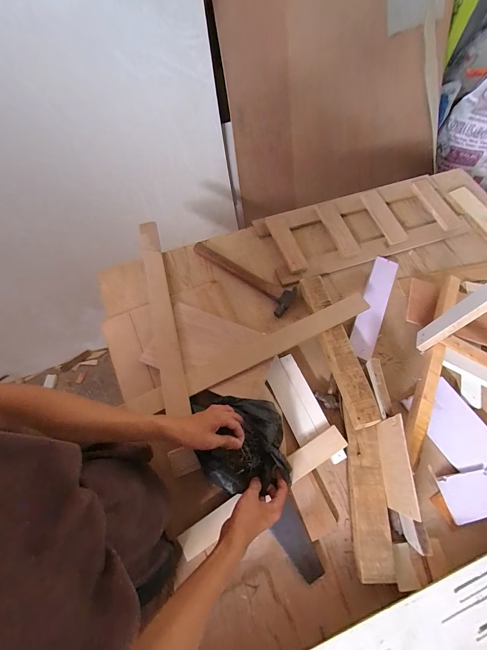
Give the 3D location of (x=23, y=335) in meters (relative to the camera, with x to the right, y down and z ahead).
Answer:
(-1.050, 0.052, 1.399)

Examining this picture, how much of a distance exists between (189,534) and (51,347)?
1239 millimetres

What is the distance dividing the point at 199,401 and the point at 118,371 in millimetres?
209

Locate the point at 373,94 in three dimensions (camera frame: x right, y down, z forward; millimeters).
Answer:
(607, -1076, 1369)

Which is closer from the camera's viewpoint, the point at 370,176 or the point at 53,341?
the point at 53,341

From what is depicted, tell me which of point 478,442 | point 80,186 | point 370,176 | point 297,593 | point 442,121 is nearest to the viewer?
point 297,593

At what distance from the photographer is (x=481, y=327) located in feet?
2.402

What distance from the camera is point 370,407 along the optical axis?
0.586m

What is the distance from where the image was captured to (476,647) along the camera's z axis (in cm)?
45.9

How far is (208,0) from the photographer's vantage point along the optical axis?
1161mm

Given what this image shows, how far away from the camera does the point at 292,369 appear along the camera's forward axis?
2.195 feet

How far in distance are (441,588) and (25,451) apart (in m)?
0.655

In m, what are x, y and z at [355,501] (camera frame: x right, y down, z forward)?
(0.213, 0.337, 0.556)

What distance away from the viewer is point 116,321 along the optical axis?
0.720 m

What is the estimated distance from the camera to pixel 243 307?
2.437 feet

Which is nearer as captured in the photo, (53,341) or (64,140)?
(64,140)

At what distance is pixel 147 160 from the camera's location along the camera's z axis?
4.319ft

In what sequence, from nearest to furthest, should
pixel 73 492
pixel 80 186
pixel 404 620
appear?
pixel 73 492
pixel 404 620
pixel 80 186

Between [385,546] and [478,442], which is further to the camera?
[478,442]

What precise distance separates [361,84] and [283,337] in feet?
4.668

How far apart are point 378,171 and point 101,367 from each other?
1755 millimetres

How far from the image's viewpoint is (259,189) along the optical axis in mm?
1462

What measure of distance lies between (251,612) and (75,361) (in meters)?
1.287
